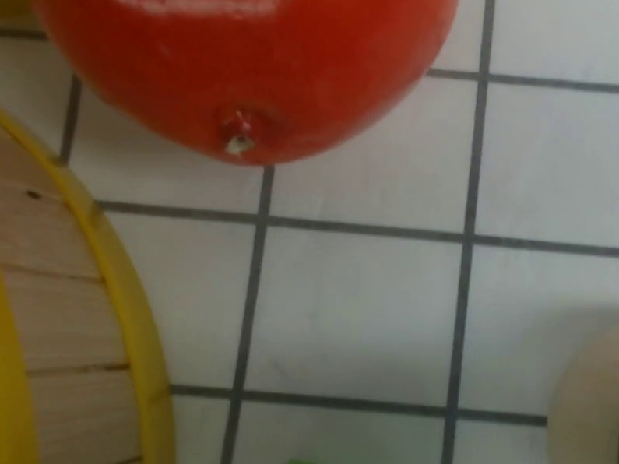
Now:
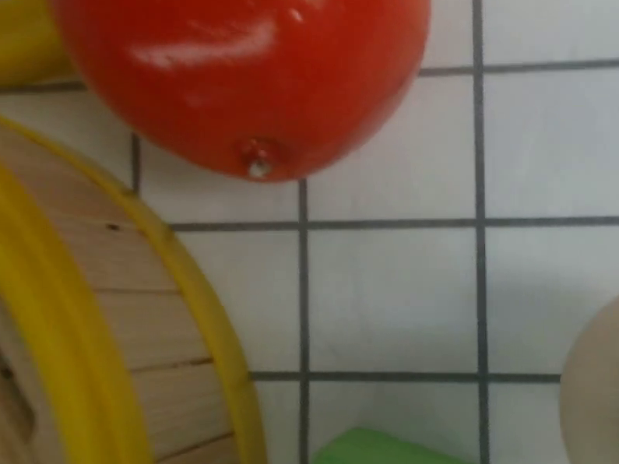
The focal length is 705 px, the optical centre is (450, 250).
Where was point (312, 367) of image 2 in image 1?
[248, 384]
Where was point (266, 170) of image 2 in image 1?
[247, 148]
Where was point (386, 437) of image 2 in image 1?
out of view
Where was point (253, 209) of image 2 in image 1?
[200, 194]
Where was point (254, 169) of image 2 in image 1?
[233, 144]
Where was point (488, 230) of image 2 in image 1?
[476, 247]
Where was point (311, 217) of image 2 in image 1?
[273, 212]
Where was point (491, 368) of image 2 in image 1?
[462, 403]
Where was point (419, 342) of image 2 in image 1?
[381, 367]
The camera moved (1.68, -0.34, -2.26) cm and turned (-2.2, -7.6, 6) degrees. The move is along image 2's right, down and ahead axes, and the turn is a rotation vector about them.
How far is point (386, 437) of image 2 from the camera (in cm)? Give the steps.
Match in image 1: out of view, so can't triangulate
Depth by eye ≈ 18.2 cm
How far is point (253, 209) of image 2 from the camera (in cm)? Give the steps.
Match in image 1: (200, 194)
Lens distortion: small
Without the rotation = (200, 194) rotated by (2.2, 7.6, -6) degrees = (295, 190)
Disparity in x = 295 − 253 = 42 px
Pixels from centre = 295 − 450 = -155 px
Depth = (focal length × move right − pixels from centre × move ahead) / disparity = (705 × 1.68 − (-155) × (-2.26)) / 42 = (1184.4 − 350.3) / 42 = 834.1 / 42 = 19.9 cm
